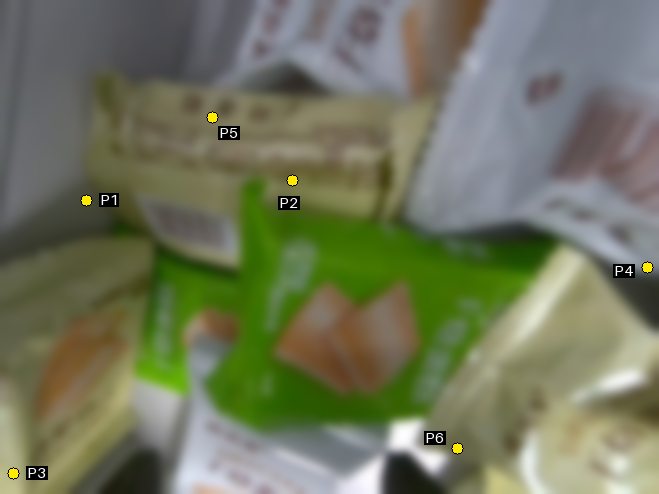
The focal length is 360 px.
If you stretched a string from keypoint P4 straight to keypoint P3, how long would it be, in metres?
Around 0.148 metres, point to point.
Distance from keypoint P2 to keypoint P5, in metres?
Roughly 0.022 metres.
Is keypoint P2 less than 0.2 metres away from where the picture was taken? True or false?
True
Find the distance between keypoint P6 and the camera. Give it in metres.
Somewhere near 0.093 metres.
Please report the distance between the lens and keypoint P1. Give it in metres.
Somewhere near 0.086 metres.
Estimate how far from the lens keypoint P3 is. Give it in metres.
0.078 metres from the camera.
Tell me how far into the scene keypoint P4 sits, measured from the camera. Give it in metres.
Approximately 0.077 metres.
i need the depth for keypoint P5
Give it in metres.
About 0.074 metres.
